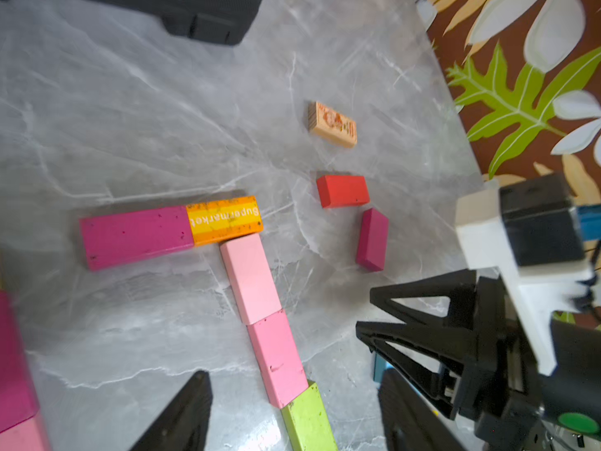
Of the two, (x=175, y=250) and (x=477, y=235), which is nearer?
(x=477, y=235)

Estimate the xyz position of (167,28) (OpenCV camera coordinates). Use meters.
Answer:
(-0.111, -0.153, 0.230)

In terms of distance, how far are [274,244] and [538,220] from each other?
0.178 meters

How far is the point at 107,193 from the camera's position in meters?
0.182

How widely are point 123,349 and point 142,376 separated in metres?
0.020

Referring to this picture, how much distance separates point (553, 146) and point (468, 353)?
1.801ft

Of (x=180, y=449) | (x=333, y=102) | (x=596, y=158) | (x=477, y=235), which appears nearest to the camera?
(x=180, y=449)

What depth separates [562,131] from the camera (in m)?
0.500

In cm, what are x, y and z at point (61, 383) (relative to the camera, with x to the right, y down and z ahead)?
(-13.0, 8.0, 14.7)

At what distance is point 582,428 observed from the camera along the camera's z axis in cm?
14.9

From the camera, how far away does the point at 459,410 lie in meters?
0.170

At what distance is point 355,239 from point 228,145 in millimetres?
160

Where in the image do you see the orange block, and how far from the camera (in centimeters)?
(224,219), 20.8 centimeters

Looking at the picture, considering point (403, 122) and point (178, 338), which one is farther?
point (403, 122)

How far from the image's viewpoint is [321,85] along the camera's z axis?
337 mm

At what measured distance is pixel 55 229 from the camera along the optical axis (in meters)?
0.162

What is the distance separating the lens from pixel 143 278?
0.595 feet

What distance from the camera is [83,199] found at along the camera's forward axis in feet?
0.569
